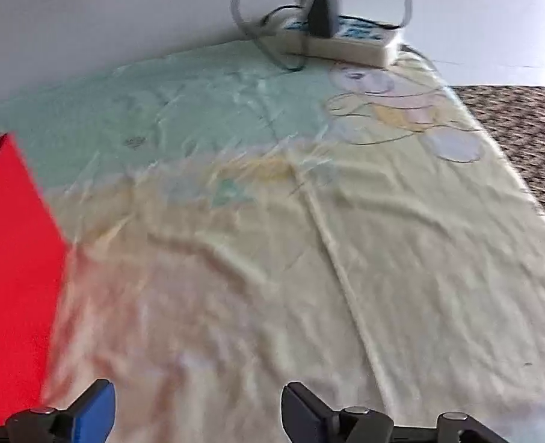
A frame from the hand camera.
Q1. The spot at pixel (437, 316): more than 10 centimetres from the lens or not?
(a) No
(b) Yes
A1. b

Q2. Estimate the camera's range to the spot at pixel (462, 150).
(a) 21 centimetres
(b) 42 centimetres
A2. b

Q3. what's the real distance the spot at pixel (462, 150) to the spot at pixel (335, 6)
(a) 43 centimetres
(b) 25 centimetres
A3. b

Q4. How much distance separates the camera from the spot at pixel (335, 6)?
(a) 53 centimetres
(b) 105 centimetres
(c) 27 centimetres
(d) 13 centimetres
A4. a

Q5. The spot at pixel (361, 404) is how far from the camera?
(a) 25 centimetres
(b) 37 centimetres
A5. a

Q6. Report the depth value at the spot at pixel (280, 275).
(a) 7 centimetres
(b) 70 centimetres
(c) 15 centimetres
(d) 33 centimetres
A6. d

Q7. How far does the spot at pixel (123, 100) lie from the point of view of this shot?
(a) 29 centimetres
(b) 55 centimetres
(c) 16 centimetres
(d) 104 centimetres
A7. b

